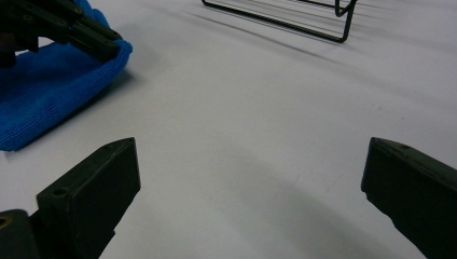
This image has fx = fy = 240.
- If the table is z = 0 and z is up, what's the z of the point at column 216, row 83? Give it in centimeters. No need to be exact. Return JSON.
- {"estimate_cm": 0}
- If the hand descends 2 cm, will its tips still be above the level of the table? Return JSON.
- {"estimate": true}
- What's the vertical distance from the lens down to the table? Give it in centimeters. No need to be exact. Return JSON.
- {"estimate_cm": 14}
